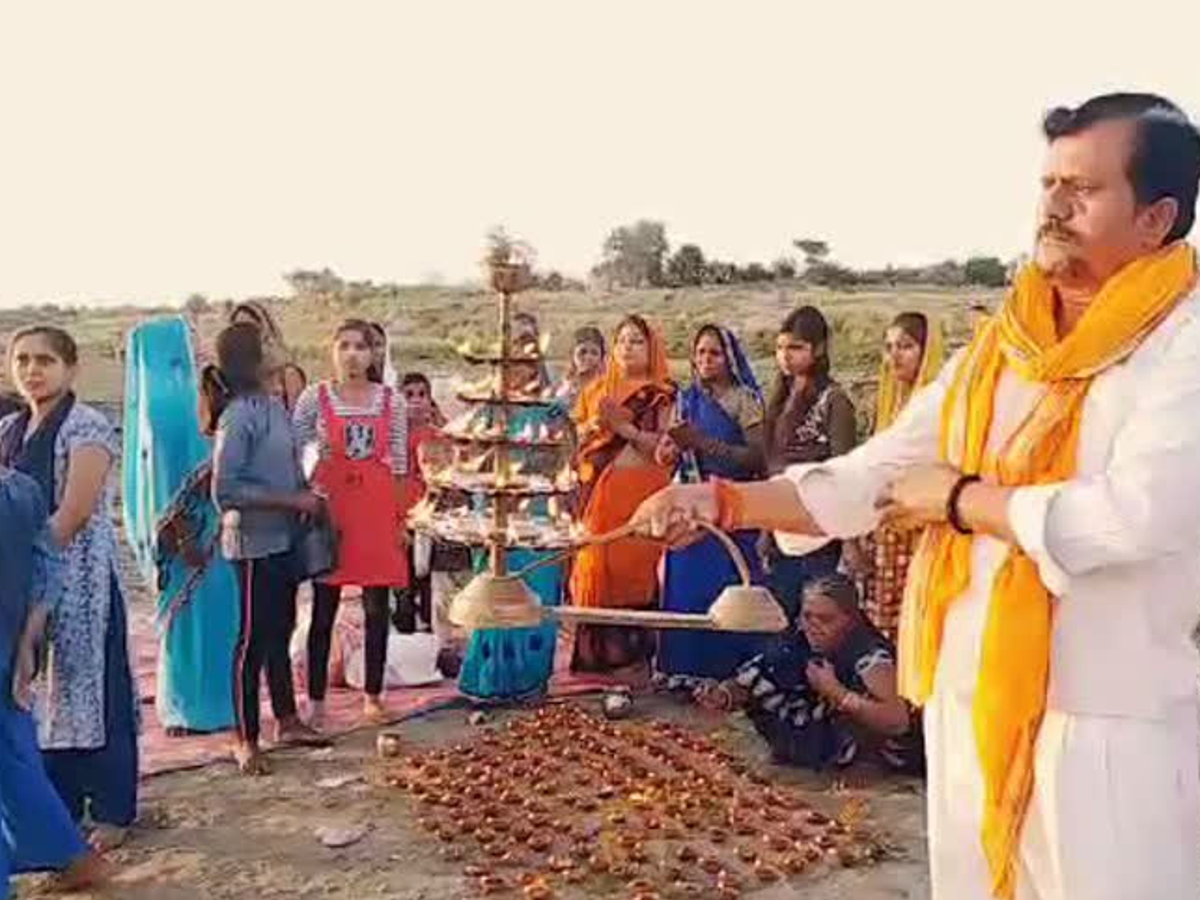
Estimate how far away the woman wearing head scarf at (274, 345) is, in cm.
587.5
